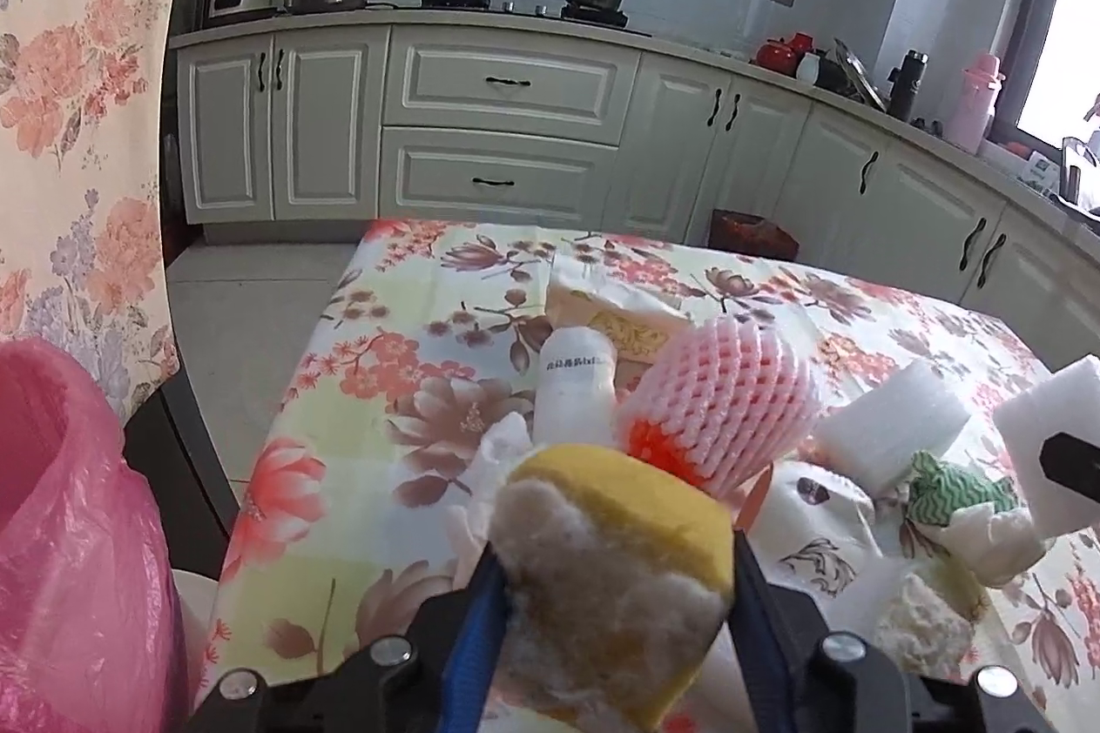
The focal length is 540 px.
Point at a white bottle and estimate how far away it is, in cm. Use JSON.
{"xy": [574, 403], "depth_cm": 25.8}
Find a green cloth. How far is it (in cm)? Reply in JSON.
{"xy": [941, 489], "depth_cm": 25.8}
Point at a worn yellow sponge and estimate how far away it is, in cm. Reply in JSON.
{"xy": [617, 556], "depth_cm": 10.7}
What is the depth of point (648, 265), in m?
0.450
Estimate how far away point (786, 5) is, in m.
1.651
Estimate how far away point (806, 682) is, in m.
0.072
